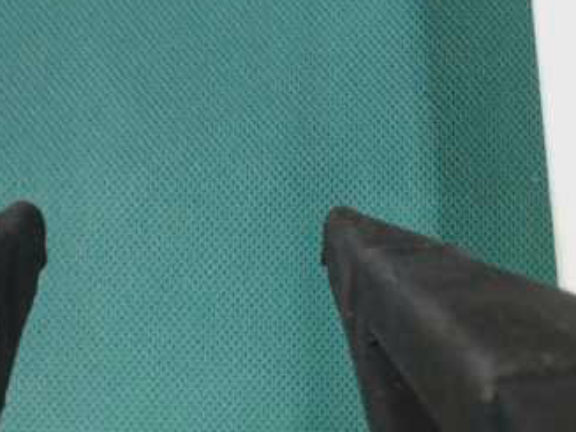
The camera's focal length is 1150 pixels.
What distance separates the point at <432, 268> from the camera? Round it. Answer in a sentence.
It's 0.12 meters away.
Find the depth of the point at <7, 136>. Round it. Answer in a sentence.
It's about 0.24 meters away.
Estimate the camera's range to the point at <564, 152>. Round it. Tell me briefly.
About 0.20 meters.
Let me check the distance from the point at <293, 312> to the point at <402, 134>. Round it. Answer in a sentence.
It comes to 0.04 meters.
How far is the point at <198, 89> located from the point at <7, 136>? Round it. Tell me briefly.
approx 0.04 meters
